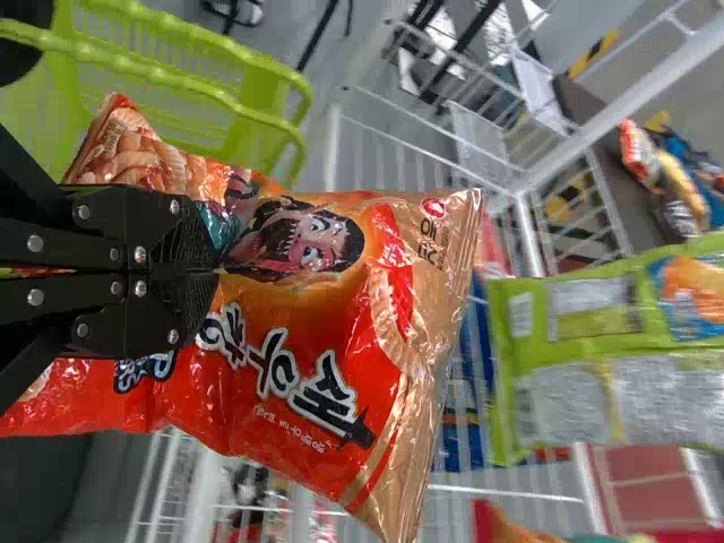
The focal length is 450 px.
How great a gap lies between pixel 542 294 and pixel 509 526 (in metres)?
0.175

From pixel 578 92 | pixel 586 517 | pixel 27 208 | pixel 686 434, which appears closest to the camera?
pixel 27 208

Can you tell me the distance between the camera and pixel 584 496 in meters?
0.361

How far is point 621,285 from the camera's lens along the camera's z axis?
332 millimetres

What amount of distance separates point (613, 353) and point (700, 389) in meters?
0.052

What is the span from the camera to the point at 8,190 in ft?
0.313

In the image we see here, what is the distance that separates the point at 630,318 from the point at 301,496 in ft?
0.818

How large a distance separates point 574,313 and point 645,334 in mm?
49

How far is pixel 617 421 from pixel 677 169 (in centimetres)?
133.0

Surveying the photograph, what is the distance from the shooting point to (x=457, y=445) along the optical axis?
396mm

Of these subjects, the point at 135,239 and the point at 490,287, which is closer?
the point at 135,239

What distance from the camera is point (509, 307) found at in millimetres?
386

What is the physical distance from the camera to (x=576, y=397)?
0.314 metres

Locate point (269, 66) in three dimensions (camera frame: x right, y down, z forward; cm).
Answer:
(-8.8, -18.4, 40.1)

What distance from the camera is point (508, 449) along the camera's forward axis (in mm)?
351

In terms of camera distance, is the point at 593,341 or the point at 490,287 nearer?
the point at 593,341

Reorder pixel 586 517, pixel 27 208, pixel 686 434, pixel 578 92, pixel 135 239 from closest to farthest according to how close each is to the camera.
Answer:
pixel 27 208 < pixel 135 239 < pixel 686 434 < pixel 586 517 < pixel 578 92

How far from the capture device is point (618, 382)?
299 mm

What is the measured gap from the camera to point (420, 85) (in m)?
2.472

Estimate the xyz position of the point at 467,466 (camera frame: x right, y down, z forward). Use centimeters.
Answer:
(8.8, 17.3, 38.8)

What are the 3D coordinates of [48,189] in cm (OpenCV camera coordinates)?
(-7.3, -1.8, 10.1)

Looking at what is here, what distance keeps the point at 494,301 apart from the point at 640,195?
1121 millimetres
